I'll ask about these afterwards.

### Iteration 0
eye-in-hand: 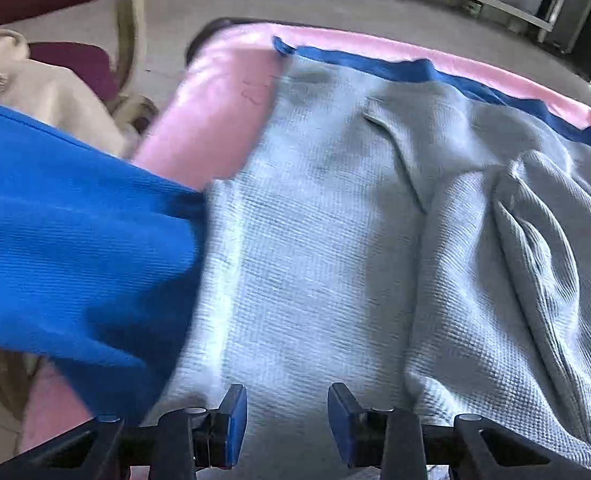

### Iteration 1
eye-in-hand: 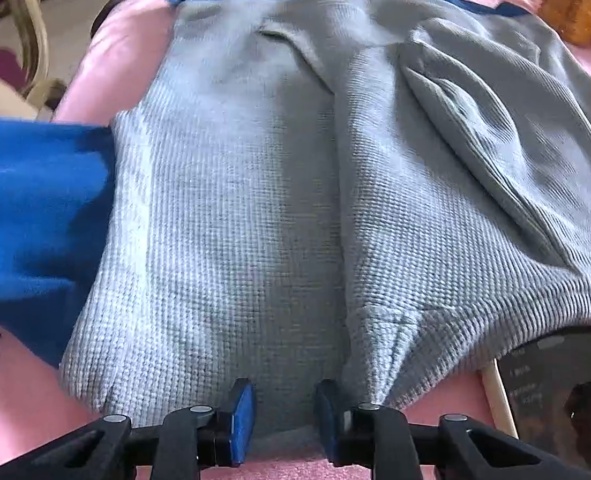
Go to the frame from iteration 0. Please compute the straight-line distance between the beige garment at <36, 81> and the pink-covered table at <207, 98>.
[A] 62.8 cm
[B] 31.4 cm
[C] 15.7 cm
[C] 15.7 cm
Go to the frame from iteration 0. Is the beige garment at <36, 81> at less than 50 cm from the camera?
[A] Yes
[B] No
[A] Yes

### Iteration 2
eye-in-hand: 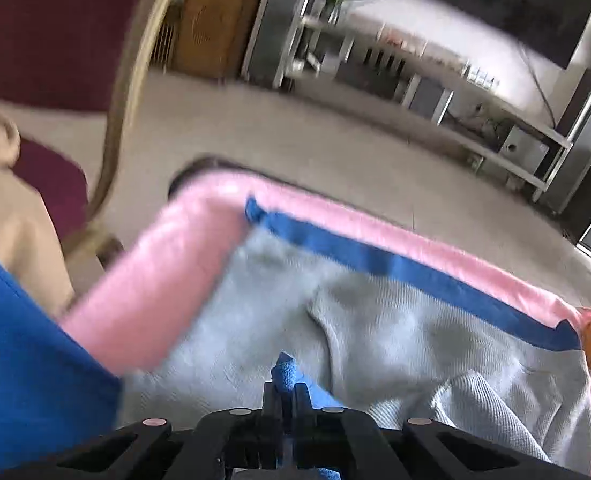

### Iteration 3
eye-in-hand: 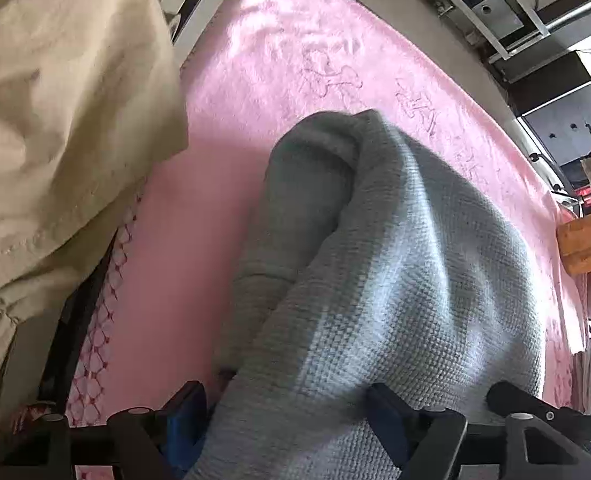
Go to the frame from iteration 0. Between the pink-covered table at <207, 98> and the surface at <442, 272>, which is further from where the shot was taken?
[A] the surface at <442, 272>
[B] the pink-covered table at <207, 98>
[B] the pink-covered table at <207, 98>
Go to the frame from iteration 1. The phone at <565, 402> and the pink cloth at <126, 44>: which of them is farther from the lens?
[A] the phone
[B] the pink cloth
[B] the pink cloth
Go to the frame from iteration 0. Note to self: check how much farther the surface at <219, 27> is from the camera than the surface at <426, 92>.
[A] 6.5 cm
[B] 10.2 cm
[B] 10.2 cm
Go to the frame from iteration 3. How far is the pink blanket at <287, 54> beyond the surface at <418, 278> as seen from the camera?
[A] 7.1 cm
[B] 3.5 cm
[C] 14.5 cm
[C] 14.5 cm
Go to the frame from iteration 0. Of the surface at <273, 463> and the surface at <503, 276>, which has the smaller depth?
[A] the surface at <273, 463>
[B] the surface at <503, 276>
[A] the surface at <273, 463>
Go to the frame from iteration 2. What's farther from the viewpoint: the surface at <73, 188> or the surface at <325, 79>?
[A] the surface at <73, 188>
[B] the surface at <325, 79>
[B] the surface at <325, 79>
